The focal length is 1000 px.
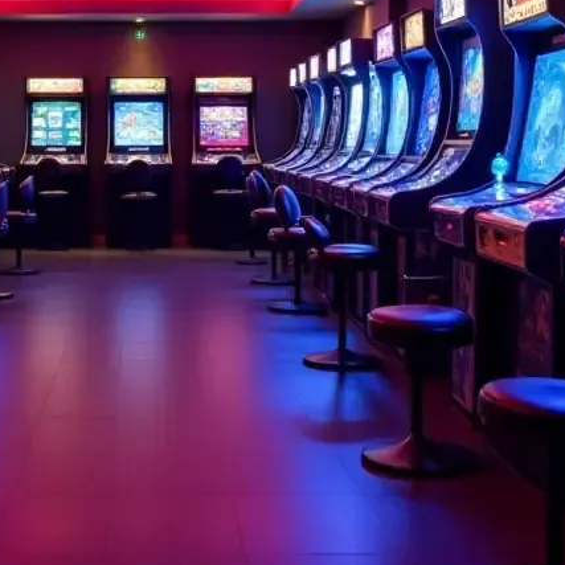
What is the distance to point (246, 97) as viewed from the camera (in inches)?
459

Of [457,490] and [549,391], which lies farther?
[457,490]

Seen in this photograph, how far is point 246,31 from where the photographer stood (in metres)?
12.1

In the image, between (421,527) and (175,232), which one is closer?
(421,527)

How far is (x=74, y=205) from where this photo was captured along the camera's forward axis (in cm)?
1144

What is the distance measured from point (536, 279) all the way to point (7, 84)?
9331mm

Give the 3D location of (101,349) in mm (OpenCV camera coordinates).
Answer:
(-1063, 390, 5861)

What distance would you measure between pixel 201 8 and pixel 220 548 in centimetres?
877

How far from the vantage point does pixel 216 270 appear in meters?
9.70

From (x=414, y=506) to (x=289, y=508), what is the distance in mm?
424

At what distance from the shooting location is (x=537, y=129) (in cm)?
479

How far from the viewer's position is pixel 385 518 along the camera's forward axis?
340cm

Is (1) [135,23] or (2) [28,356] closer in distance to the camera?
(2) [28,356]

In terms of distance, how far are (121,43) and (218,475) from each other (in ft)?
29.6

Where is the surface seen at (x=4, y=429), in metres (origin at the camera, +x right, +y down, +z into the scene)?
(-1.18, 0.62, 4.23)

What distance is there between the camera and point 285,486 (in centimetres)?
366

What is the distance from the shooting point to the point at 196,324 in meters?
6.76

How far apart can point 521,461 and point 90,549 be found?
170cm

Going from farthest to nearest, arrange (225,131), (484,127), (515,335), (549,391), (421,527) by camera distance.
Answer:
1. (225,131)
2. (484,127)
3. (515,335)
4. (421,527)
5. (549,391)

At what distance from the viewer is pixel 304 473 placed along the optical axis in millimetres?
3811

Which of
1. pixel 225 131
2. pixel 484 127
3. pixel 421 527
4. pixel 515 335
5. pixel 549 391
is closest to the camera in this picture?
pixel 549 391

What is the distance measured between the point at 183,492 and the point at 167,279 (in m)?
5.52

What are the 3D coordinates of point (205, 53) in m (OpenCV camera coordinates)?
(-0.94, -2.81, 12.03)
